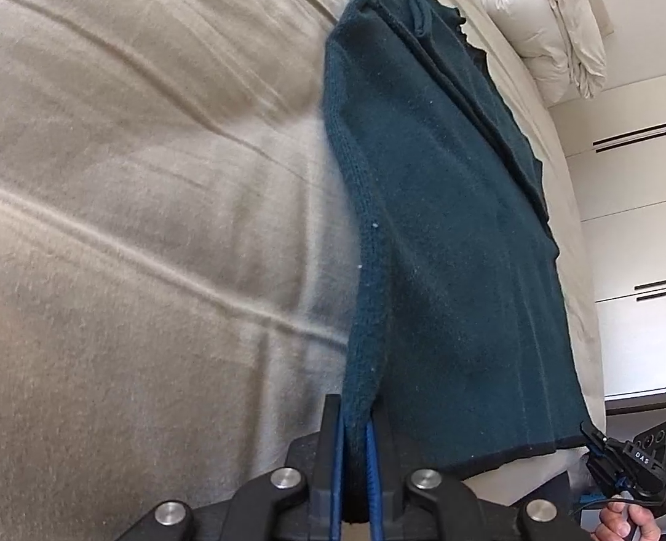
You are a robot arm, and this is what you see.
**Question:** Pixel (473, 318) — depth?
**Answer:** approx. 9.2 inches

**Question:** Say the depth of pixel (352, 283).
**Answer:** approx. 6.2 inches

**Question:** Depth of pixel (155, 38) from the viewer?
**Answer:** approx. 4.2 inches

